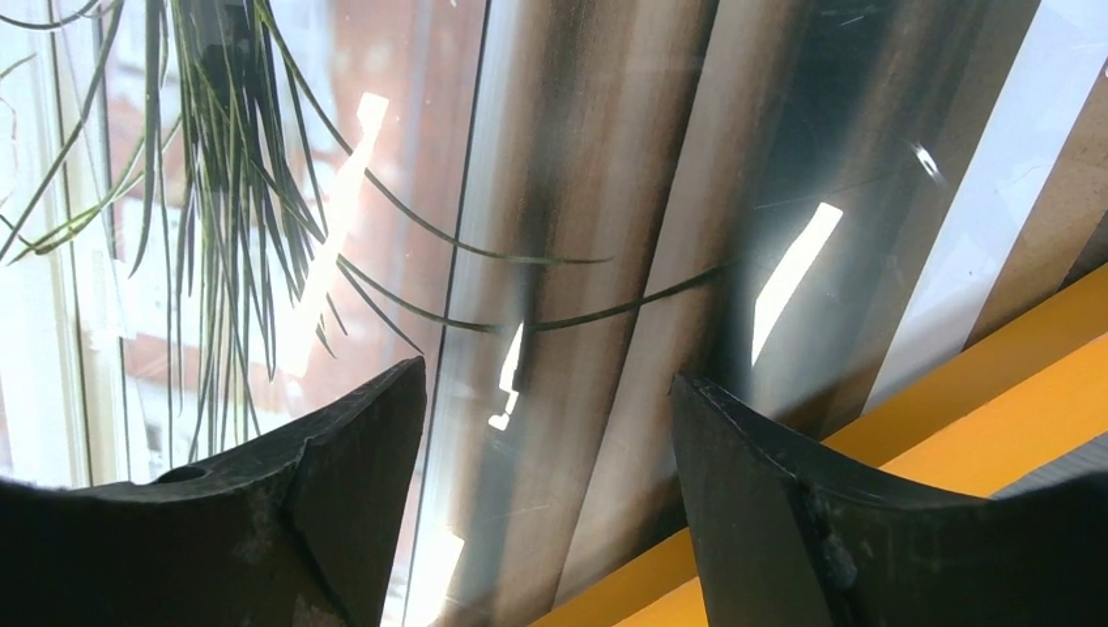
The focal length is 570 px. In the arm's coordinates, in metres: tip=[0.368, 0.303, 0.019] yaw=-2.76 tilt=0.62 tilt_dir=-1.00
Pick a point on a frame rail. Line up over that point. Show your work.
Frame rail: pixel (993, 393)
Going straight down, the gripper lands at: (548, 371)
Offset right in the image ~ 0.102 m
Offset up in the image ~ 0.008 m (measured parallel to the ground, though from here the point appears below the landing spot)
Image right, in the arm's axes = (cos(yaw), sin(yaw)) = (cos(-2.76), sin(-2.76)) = (-0.928, -0.372)
Image up, in the arm's axes = (-sin(yaw), cos(yaw)) = (0.372, -0.928)
Move = offset right * image right + offset up * image up = 0.102 * (-0.928, -0.372) + 0.008 * (0.372, -0.928) = (-0.092, -0.045) m
New position = tip + move = (0.368, 0.303) + (-0.092, -0.045) = (0.276, 0.258) m
Distance to move = sqrt((-0.092)**2 + (-0.045)**2) = 0.102 m
Lined up already (within 0.02 m)? 0.102 >= 0.02, so no
